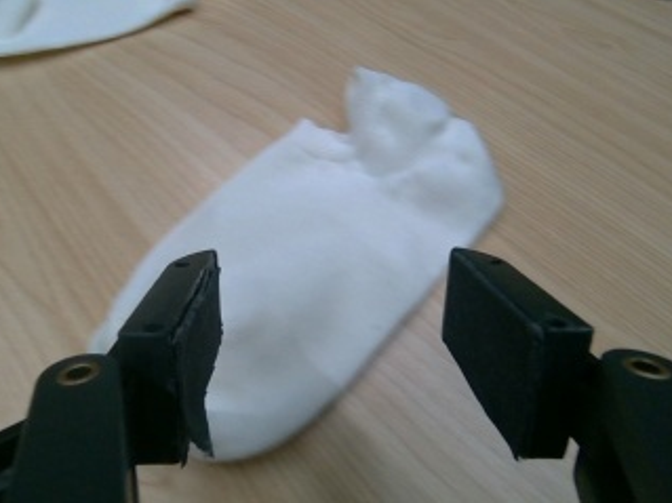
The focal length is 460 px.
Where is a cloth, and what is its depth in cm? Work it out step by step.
Pixel: (338, 219)
Endpoints: (225, 186), (389, 331)
Span in the image = sqrt((389 - 225)^2 + (331 - 186)^2) = 219 px
Real span ≈ 8.4 cm
Distance = focal length * real span / span in the image = 460 * 8.4 / 219 = 17.6 cm
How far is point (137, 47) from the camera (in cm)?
22.8
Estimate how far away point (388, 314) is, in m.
0.154
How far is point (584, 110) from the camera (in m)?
0.221
